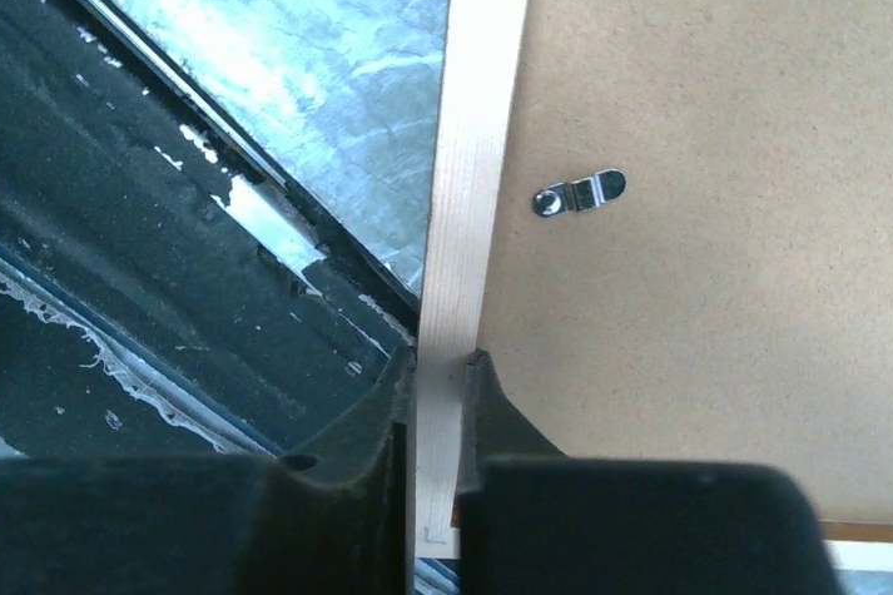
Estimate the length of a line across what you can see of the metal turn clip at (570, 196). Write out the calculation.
True size: about 2.3 cm
Opposite edges: (532, 208), (625, 181)
Apparent size = sqrt((625 - 532)^2 + (208 - 181)^2) = 97 px
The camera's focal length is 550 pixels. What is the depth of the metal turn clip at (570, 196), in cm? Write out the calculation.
Depth = focal length * true size / apparent size = 550 * 2.3 / 97 = 13.0 cm
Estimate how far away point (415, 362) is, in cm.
13.8
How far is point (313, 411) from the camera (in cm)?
17.0
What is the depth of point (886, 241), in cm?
14.2
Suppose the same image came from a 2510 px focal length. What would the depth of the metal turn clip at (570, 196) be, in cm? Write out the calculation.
Depth = focal length * true size / apparent size = 2510 * 2.3 / 97 = 59.5 cm
